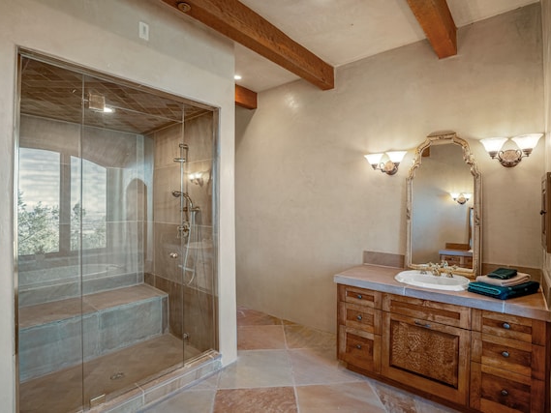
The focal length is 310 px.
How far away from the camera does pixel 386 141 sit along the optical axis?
10.3 feet

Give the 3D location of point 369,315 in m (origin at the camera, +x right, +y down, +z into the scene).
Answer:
(0.78, 0.91, 2.57)

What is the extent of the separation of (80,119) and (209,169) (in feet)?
3.74

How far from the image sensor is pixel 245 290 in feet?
14.9

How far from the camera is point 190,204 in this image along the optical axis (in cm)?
308

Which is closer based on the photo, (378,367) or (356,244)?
(378,367)

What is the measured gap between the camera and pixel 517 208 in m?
2.42

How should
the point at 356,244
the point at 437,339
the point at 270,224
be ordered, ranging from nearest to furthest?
the point at 437,339 → the point at 356,244 → the point at 270,224

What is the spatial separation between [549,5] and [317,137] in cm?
222

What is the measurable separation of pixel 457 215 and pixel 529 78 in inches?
46.4

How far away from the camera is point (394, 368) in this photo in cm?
243

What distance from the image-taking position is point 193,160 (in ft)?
9.90

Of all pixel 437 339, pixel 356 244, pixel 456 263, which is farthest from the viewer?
pixel 356 244

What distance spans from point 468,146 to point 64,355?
12.5 feet

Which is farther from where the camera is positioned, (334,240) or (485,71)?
(334,240)

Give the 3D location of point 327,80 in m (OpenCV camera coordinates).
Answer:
(0.58, -1.40, 3.43)

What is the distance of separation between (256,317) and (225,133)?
8.15ft

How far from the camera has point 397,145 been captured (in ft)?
10.0

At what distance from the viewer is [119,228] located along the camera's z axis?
11.0 feet

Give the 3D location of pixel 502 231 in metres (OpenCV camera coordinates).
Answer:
(1.85, 0.21, 2.49)

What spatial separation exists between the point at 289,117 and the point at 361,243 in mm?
1820

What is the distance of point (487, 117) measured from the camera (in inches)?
100

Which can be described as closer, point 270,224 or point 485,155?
point 485,155
